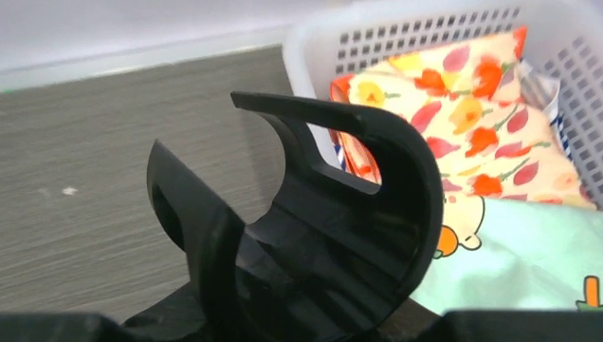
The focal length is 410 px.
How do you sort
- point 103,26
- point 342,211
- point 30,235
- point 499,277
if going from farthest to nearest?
point 103,26, point 30,235, point 499,277, point 342,211

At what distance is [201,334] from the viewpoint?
2.46 inches

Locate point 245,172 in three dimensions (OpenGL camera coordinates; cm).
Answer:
(-4.8, -0.2, -35.2)

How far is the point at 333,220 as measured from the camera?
99mm

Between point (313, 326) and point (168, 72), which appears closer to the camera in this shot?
point (313, 326)

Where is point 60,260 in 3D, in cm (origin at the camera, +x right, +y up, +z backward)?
(-18.2, -6.8, -30.3)

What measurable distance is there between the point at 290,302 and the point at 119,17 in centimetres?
36.4

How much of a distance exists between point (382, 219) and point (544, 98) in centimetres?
33.5

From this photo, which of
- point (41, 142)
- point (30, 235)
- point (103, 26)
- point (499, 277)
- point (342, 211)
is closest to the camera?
point (342, 211)

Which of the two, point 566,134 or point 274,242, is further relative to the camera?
point 566,134

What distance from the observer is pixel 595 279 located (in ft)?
0.94

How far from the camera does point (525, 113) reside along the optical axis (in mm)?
340

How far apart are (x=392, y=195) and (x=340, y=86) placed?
0.23 meters

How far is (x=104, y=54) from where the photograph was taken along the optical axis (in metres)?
0.39

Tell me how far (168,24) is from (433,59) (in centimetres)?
24.2

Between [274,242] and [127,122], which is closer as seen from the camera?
[274,242]

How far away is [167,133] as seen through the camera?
35.9 centimetres

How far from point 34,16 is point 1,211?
0.16 metres

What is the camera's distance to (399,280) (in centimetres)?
7.9

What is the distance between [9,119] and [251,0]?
0.782 feet

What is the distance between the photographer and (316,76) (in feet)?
0.99

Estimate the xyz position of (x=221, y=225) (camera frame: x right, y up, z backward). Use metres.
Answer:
(-0.012, -0.009, -0.064)

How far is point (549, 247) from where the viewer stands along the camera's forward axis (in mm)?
295
